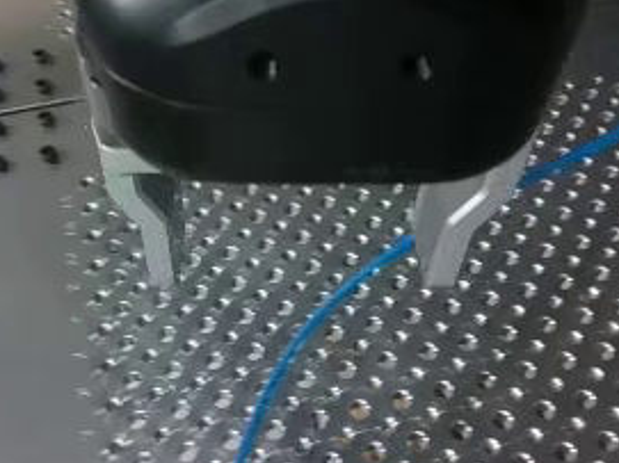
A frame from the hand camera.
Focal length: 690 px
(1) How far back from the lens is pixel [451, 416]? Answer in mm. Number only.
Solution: 320
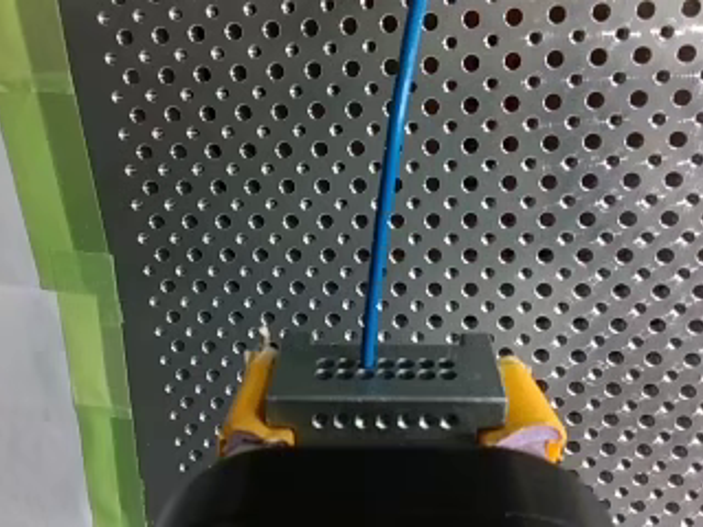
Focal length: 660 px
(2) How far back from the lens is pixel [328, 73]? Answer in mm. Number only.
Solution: 343
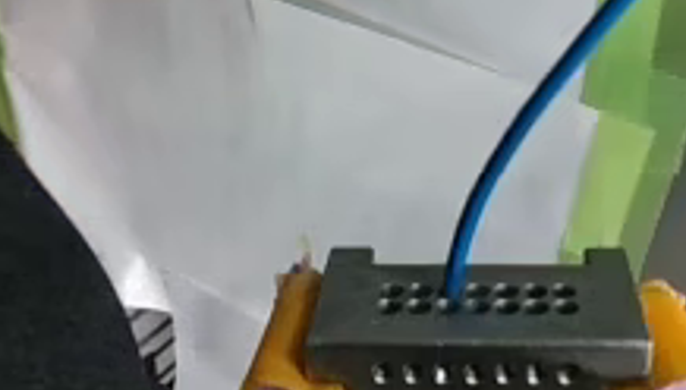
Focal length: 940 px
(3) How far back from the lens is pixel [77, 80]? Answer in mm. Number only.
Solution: 602
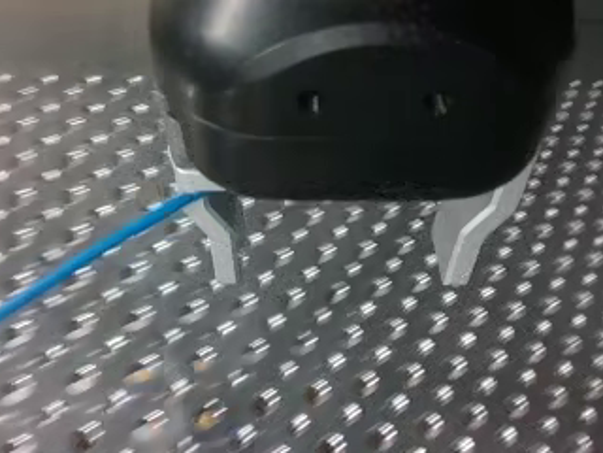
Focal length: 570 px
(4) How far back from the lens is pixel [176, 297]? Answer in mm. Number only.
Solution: 221
